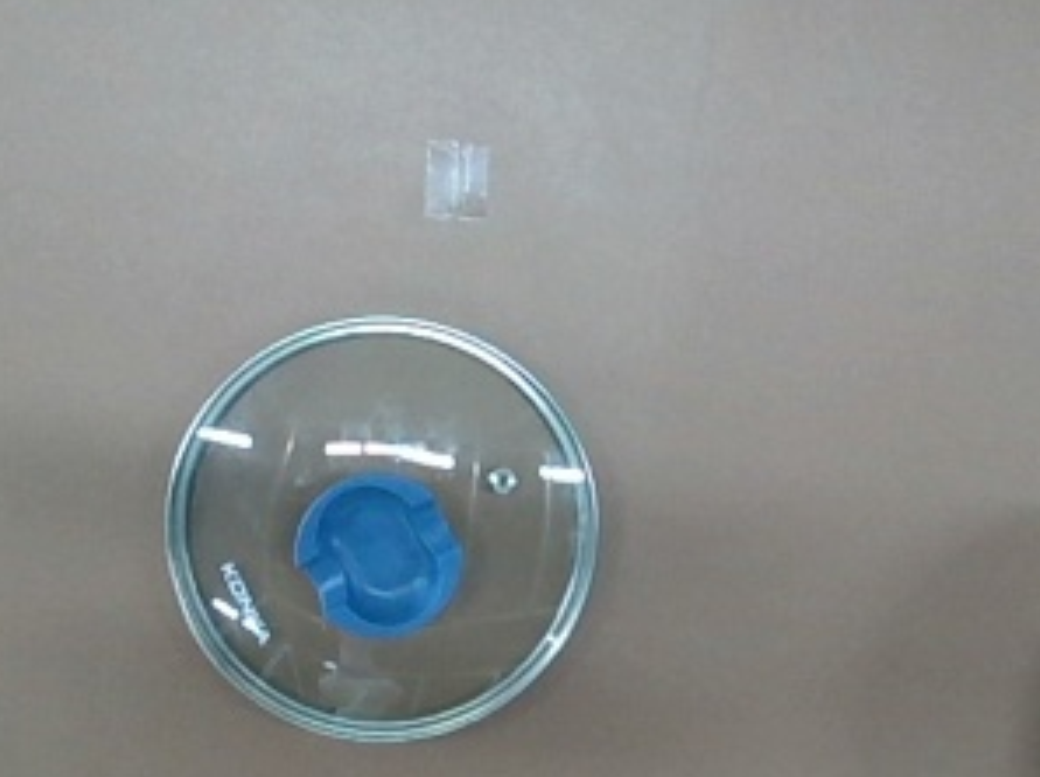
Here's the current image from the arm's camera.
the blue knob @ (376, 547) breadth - 5.4 centimetres
